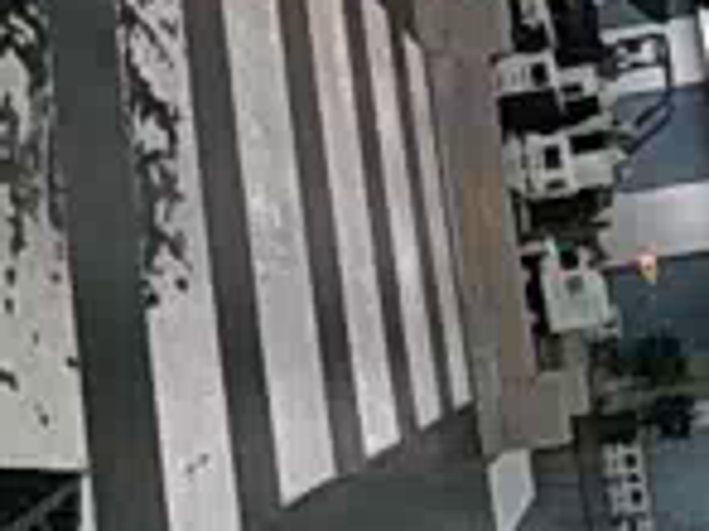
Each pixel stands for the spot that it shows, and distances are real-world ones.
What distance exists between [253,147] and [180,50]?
0.521 meters

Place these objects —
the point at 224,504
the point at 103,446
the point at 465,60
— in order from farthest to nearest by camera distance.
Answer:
the point at 465,60 > the point at 224,504 > the point at 103,446

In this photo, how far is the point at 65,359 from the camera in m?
2.248

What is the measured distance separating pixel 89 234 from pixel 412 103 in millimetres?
3890

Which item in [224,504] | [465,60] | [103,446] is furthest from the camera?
[465,60]

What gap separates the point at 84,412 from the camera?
229.2cm

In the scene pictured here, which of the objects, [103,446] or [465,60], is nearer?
[103,446]

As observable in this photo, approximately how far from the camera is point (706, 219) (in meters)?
13.912

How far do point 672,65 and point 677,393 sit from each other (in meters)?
4.511

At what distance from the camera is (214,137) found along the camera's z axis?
3.178 meters

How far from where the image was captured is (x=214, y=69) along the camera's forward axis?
3251 millimetres

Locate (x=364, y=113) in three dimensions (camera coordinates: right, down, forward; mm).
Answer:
(54, -719, 4928)

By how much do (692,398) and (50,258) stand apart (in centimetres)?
1317.1

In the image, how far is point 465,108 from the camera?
7.395m

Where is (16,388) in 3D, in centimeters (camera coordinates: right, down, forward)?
(-63.4, 23.0, 208.0)

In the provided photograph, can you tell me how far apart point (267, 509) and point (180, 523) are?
57.1cm

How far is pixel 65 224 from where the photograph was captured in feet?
7.594

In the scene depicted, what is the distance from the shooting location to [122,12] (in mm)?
2710

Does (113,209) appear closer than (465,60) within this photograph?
Yes

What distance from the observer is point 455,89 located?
7.226 metres

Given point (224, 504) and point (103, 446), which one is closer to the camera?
point (103, 446)

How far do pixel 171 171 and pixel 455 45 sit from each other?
4277mm

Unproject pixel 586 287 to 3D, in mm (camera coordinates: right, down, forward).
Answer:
(2113, 194, 9403)
